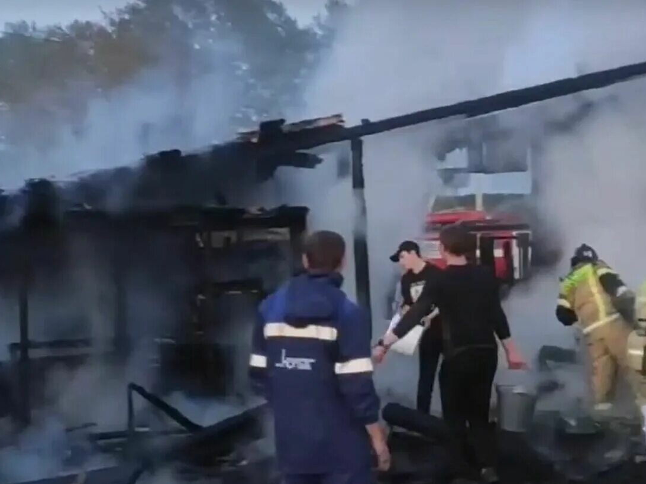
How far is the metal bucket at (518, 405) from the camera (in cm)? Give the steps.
Edges: (515, 385), (515, 432)
Physical size: about 23.5 cm
Size in the image = 432 - 385 = 47 px
Focal length: about 1030 px
Depth = focal length * physical size / size in the image = 1030 * 23.5 / 47 = 515.0 cm
